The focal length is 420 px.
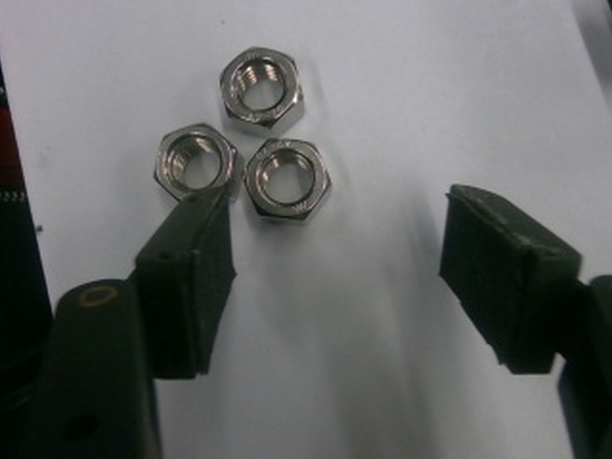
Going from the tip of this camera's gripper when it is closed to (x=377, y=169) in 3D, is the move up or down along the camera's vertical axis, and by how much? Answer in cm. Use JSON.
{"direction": "up", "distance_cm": 2.4}

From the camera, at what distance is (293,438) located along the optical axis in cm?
11.2

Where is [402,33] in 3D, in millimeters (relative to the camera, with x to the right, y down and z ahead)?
(28, -58, 122)

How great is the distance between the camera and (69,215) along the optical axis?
12.1 cm

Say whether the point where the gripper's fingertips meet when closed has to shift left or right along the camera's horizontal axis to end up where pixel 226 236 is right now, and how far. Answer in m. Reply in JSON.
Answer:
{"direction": "left", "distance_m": 0.028}

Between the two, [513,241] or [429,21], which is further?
[429,21]

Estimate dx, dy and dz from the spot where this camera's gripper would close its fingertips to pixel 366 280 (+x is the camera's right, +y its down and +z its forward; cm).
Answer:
(0.7, 0.8, 0.3)

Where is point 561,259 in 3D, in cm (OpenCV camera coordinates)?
(4.2, 0.5, 6.7)

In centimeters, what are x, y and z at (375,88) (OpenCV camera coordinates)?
(2.0, -4.1, 12.0)

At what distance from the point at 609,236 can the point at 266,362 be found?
0.100 meters

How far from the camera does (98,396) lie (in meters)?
0.052

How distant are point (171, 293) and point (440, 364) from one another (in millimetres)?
77

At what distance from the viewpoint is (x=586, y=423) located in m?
0.063

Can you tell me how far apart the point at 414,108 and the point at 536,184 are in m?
0.040

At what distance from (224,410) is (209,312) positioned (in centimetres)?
5.0

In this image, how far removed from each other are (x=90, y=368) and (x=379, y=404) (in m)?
0.079

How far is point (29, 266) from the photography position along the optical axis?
0.440 feet

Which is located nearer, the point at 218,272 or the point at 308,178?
the point at 218,272

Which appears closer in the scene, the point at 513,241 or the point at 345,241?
the point at 513,241

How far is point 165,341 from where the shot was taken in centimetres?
7.1

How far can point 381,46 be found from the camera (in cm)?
12.2

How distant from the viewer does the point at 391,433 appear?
0.111m

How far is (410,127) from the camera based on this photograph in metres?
0.119

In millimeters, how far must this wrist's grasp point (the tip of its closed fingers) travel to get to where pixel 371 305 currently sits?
17

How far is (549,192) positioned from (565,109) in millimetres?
24
